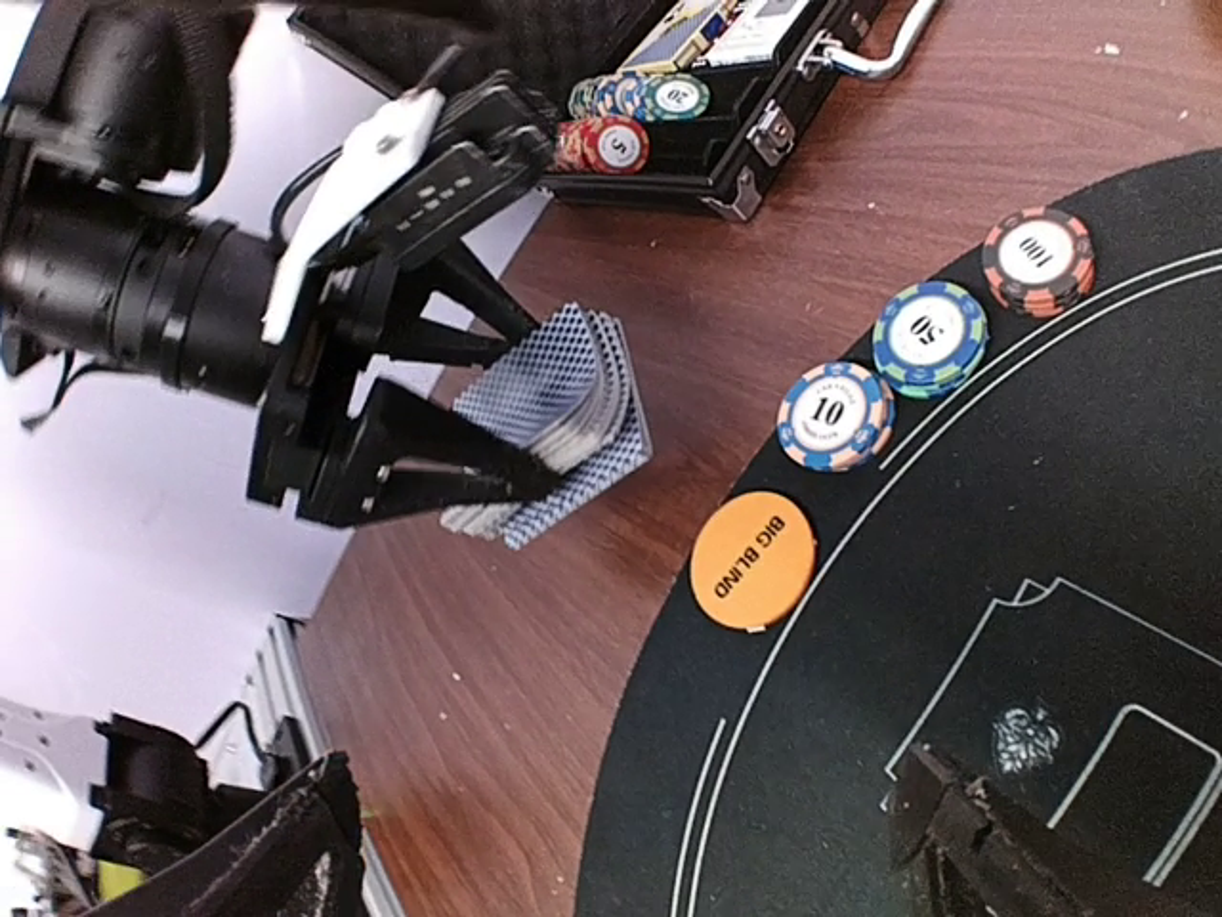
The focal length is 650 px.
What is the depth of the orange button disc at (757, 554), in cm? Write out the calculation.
True span ~ 4.9 cm
Endpoints: (714, 620), (792, 502)
Span in pixels = sqrt((792 - 714)**2 + (620 - 502)**2) = 141 px
Distance from the camera = focal length * true span / span in pixels = 650 * 4.9 / 141 = 22.6 cm
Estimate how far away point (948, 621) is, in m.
0.168
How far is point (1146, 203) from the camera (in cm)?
16.2
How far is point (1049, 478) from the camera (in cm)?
16.3
